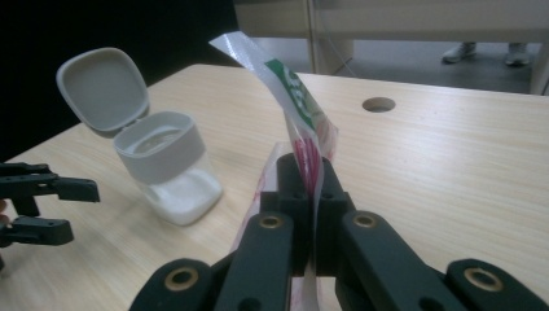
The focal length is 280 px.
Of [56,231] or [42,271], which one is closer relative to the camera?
[56,231]

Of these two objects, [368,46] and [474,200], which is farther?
[368,46]

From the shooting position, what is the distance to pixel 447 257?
0.234 metres

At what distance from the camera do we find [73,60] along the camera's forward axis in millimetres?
255

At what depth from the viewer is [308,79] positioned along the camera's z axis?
565 mm

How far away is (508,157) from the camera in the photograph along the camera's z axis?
310 mm

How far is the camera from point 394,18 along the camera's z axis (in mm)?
1520

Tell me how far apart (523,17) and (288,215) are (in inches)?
65.51

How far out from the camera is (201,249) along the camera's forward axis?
0.937ft

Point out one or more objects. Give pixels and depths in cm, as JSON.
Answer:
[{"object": "container", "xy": [170, 165], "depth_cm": 26.6}]

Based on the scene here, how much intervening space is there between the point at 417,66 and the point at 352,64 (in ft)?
1.511

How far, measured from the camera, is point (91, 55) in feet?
0.865

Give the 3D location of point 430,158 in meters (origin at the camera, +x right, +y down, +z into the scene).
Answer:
(0.184, 0.004, 0.329)

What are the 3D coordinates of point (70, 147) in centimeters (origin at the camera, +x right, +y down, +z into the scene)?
(-37.9, -1.6, 52.1)

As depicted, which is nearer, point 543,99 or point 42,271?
point 42,271

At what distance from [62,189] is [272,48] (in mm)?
2522

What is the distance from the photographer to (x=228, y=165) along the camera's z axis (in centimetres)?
39.0

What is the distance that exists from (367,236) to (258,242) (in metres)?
0.025
